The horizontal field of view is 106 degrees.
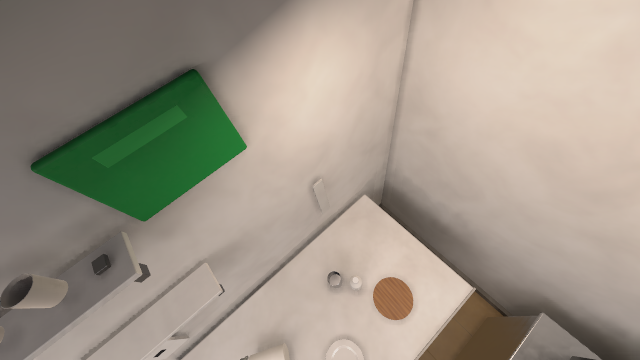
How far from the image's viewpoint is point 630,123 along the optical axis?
0.82 m

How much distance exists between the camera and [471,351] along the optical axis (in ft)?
6.79

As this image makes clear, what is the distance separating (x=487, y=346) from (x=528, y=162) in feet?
5.27

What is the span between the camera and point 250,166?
107.8cm

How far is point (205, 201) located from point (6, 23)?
27.74 inches

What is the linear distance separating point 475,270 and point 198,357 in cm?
243.3

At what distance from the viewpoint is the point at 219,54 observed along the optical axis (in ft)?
2.31

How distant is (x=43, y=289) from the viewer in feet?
2.03

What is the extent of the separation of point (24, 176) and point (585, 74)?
1670 mm

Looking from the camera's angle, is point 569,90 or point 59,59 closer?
point 59,59

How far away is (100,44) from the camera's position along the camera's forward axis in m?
0.53

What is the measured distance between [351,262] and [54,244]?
165.4 centimetres

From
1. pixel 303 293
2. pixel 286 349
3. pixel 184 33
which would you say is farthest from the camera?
pixel 303 293

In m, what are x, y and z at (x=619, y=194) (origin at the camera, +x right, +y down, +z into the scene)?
(1.204, 0.058, 0.975)

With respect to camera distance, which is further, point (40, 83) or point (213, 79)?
point (213, 79)

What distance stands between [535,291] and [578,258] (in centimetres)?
63.9

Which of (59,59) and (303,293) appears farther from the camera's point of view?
(303,293)

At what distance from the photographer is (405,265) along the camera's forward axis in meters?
1.85

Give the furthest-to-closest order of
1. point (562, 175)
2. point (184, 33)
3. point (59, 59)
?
1. point (562, 175)
2. point (184, 33)
3. point (59, 59)

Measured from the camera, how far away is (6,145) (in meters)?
0.53

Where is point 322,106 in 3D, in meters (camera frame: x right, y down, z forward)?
(0.012, -0.348, 1.149)

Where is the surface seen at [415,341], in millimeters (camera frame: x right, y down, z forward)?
(635, 1074, 1612)

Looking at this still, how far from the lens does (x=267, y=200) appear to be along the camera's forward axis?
133.2cm
